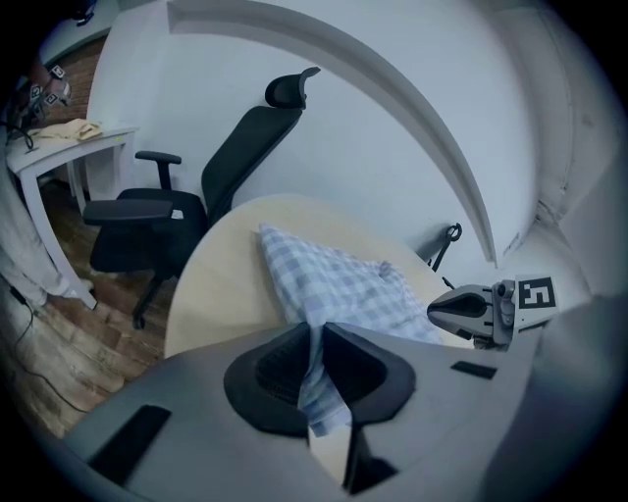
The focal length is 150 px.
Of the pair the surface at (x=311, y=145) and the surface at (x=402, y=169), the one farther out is the surface at (x=402, y=169).
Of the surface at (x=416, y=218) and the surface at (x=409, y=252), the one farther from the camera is the surface at (x=416, y=218).
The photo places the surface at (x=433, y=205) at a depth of 41 inches.
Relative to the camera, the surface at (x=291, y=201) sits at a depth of 16 inches.
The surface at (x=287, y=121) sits 13 inches from the camera.
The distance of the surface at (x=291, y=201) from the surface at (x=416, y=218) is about 46 inches.
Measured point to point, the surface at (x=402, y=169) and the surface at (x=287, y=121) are 34 inches apart.
